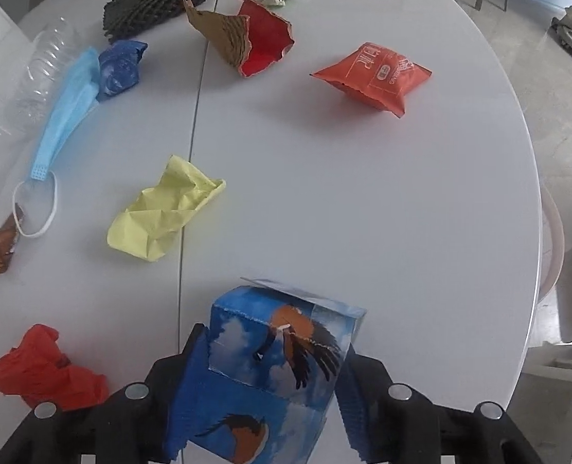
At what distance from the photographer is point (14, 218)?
0.18 meters

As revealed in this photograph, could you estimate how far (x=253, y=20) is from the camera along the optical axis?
191 millimetres

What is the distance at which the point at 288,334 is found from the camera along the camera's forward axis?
0.10m

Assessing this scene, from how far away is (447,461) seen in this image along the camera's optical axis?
0.356 ft

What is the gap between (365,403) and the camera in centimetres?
7.5

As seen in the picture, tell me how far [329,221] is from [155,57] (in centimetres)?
22.1

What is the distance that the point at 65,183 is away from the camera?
0.20 metres

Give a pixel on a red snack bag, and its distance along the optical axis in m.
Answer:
[371,77], 0.160 m

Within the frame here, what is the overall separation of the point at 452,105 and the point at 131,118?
228 mm

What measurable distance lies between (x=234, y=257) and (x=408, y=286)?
0.286ft

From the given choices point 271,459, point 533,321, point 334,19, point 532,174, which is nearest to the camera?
point 271,459

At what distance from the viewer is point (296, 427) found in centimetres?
9.4

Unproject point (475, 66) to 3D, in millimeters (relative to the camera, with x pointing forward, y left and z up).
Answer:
(188, -146, 129)

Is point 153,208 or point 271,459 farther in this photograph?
point 153,208

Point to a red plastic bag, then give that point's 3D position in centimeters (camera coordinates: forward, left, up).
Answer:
(42, 372), at (11.6, 12.6, -7.1)

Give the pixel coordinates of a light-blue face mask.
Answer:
(65, 121)

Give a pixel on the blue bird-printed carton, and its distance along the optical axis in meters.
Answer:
(268,377), 0.102 meters

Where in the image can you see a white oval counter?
[371, 203]

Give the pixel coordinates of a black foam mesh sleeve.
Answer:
(155,7)

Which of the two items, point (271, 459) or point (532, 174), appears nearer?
point (271, 459)

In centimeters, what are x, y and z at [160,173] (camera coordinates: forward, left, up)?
(18.6, 7.8, 3.7)

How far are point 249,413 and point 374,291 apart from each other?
8.0cm

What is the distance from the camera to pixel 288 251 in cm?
15.7
